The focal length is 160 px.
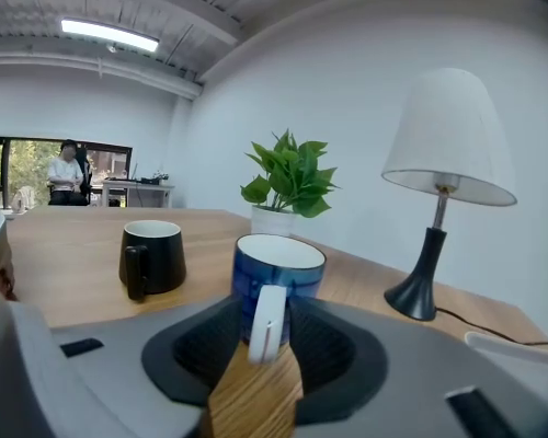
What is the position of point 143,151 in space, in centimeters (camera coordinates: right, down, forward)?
(-224.1, -116.5, 222.5)

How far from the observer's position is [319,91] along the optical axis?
993 millimetres

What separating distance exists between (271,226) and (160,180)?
2244 millimetres

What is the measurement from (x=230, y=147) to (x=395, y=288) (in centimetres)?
174.6

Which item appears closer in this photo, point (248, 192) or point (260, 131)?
point (248, 192)

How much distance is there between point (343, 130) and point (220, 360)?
1.161 meters

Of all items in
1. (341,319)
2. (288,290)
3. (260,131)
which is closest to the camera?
(341,319)

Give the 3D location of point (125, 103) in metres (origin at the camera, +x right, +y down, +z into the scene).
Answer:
(-2.420, -1.921, 1.754)

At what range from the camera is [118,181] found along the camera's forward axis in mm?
1526

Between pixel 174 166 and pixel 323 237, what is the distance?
2.619 m

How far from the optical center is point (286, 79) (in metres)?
1.146

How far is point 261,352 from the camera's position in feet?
0.250

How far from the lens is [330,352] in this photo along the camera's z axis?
0.066 meters

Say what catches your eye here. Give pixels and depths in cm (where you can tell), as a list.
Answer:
- blue cup (278,266)
- white handle (265,322): 9.7 cm
- black cup (151,255): 14.9 cm

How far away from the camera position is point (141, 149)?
220.3 cm

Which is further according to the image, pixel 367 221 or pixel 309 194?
pixel 367 221

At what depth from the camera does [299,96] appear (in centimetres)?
109.0

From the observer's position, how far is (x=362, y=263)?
1.360ft
